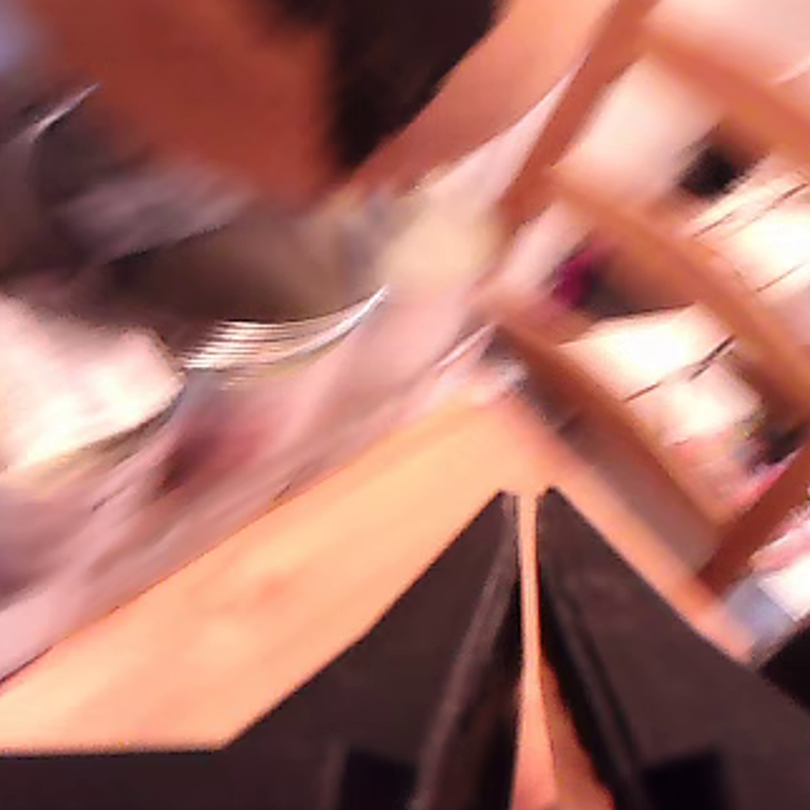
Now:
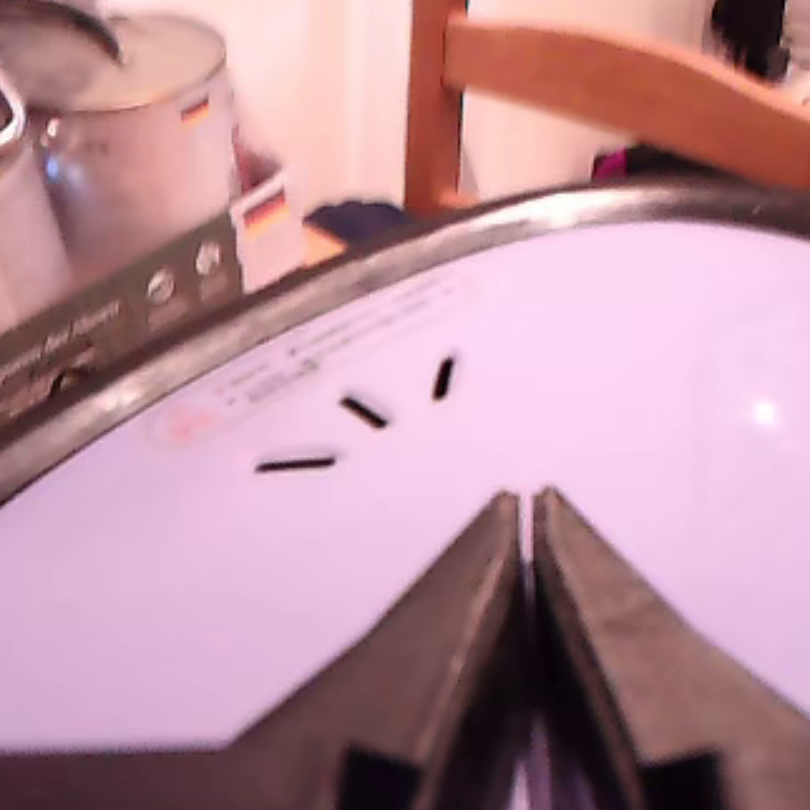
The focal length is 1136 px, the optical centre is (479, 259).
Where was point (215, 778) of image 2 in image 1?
on the gripper
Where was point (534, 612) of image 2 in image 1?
on the gripper
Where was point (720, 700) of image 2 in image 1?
on the gripper
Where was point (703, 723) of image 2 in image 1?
on the gripper
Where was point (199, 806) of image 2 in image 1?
on the gripper
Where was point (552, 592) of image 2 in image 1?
on the gripper
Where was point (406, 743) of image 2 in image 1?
on the gripper
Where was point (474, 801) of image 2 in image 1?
on the gripper
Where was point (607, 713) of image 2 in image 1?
on the gripper
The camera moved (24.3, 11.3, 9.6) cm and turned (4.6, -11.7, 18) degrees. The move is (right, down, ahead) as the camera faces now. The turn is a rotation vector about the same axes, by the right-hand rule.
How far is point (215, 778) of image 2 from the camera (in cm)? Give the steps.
In image 1: it moves with the camera, so can't triangulate
Depth ~ 5.7 cm
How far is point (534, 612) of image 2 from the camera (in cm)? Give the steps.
In image 1: it moves with the camera, so can't triangulate
Depth ~ 11.9 cm
